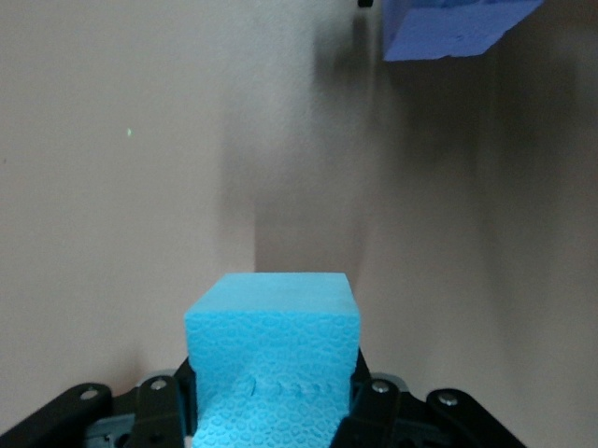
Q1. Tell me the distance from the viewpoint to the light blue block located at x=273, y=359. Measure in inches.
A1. I'd say 4.8 inches.

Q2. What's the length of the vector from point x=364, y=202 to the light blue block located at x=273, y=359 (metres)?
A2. It's about 0.125 metres.

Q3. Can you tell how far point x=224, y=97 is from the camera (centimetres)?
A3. Looks like 21.6 centimetres.

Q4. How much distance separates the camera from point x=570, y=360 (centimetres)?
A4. Point x=570, y=360 sits about 22.7 centimetres away.

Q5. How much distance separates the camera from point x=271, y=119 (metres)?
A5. Somewhere near 0.216 metres.

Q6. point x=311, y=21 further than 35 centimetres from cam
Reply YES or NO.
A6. NO.

